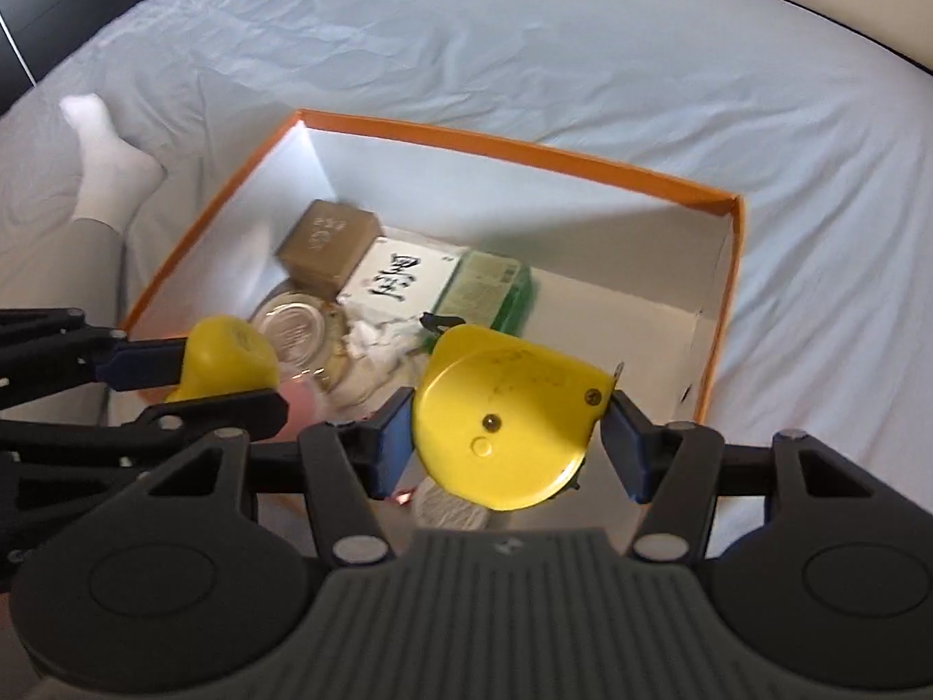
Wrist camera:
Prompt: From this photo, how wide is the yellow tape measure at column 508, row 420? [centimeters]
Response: 4.6 cm.

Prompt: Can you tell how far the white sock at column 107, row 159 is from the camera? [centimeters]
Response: 43.7 cm.

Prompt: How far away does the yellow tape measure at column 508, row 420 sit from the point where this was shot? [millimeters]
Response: 125 mm.

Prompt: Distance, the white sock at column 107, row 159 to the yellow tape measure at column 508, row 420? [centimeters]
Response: 58.5 cm.

